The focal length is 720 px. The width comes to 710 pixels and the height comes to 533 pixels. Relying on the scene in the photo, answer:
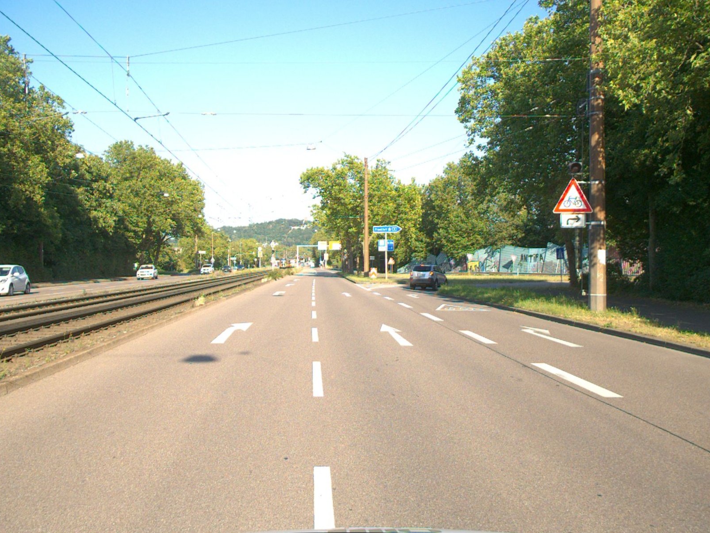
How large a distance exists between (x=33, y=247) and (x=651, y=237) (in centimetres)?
5435

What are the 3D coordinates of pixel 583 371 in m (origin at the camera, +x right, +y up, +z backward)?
(3.38, -1.48, -10.68)

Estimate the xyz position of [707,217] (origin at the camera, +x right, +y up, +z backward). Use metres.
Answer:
(12.47, 1.66, -25.48)

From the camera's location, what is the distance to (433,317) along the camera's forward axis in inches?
825

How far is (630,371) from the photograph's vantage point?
1081 cm

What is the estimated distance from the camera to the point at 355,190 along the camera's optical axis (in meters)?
74.8

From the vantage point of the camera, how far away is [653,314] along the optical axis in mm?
21895

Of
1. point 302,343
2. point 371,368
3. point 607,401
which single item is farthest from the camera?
point 302,343

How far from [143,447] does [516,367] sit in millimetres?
6551

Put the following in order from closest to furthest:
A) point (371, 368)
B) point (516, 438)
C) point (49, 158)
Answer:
1. point (516, 438)
2. point (371, 368)
3. point (49, 158)

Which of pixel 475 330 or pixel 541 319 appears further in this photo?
pixel 541 319

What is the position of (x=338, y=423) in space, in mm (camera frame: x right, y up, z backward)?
(-159, -1450, -6977)

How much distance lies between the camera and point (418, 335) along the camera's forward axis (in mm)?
15881

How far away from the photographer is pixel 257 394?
853cm

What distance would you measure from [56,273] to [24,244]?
9156mm

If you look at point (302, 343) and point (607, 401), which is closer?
point (607, 401)

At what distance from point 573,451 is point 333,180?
70763mm

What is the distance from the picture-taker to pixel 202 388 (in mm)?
8847

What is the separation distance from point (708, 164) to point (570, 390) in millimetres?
22988

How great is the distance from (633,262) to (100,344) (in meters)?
36.2

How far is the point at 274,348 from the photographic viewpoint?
1304cm

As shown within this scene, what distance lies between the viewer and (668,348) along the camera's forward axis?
13.7 metres

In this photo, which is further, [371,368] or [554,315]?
[554,315]
